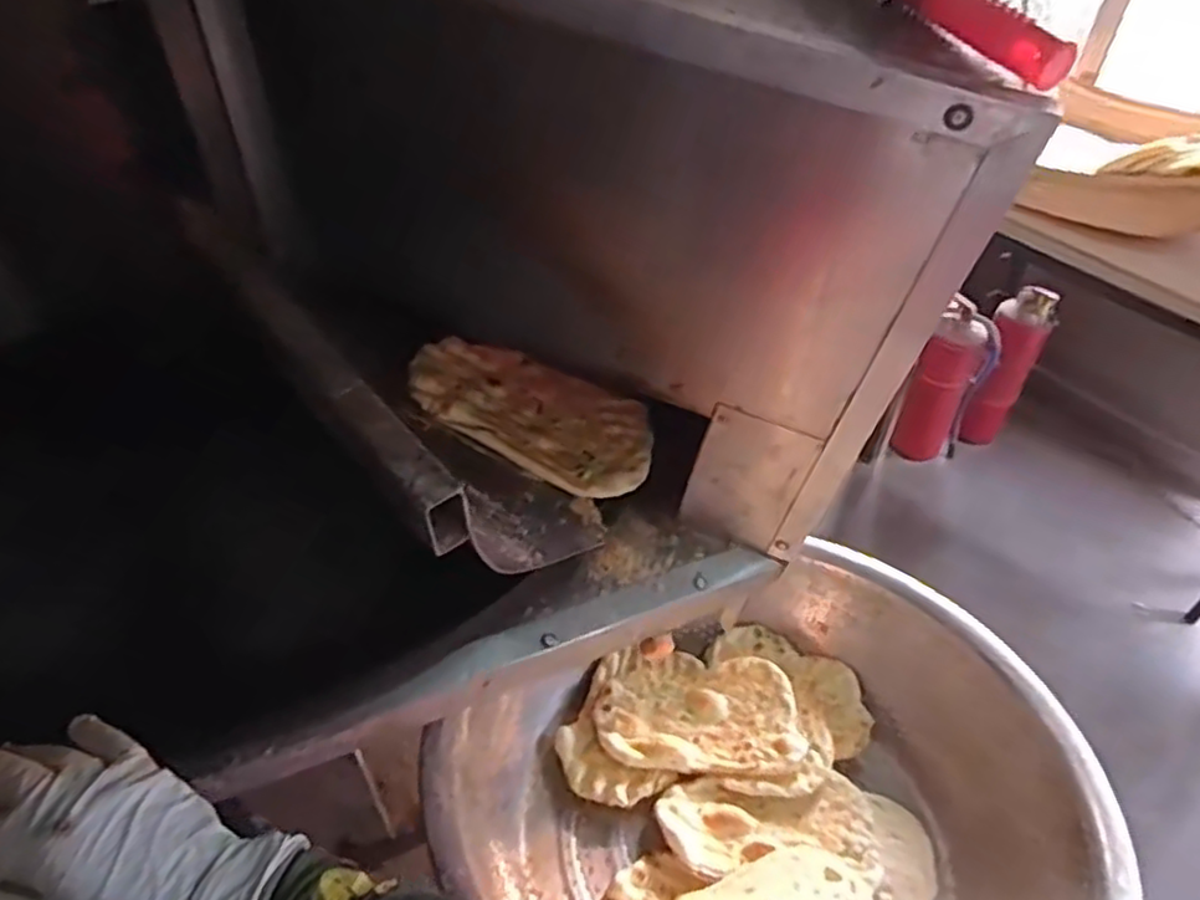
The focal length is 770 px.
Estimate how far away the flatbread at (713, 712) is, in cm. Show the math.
Edges: (592, 721), (806, 738)
True size: about 27.4 cm
Apparent size = sqrt((806 - 592)^2 + (738 - 721)^2) = 215 px
Distance = focal length * true size / apparent size = 770 * 27.4 / 215 = 98.1 cm
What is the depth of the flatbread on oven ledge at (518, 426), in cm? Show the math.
Edges: (409, 365), (651, 465)
True size: about 25.5 cm
Apparent size = sqrt((651 - 409)^2 + (465 - 365)^2) = 262 px
Distance = focal length * true size / apparent size = 770 * 25.5 / 262 = 74.9 cm
